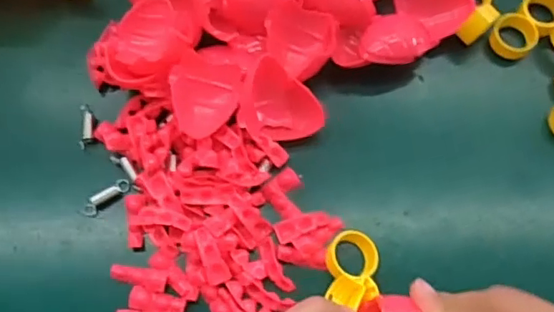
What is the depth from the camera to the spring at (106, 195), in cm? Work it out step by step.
Edge pixels: (82, 213), (128, 180)
Physical size across the line of sight ≈ 3.1 cm
Size in pixels = √((128 − 82)² + (213 − 180)²) = 57 px
Focal length ≈ 550 px
Distance = focal length × physical size ÷ size in pixels = 550 × 3.1 ÷ 57 = 29.9 cm
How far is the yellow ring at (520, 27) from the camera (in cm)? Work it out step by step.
Edge pixels: (488, 36), (539, 36)
Physical size across the line of sight ≈ 3.0 cm
Size in pixels = 539 − 488 = 51 px
Distance = focal length × physical size ÷ size in pixels = 550 × 3.0 ÷ 51 = 32.4 cm
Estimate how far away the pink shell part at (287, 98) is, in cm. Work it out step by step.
Edge pixels: (271, 56), (272, 139)
Physical size across the line of sight ≈ 4.7 cm
Size in pixels = √((272 − 271)² + (139 − 56)²) = 83 px
Distance = focal length × physical size ÷ size in pixels = 550 × 4.7 ÷ 83 = 31.1 cm
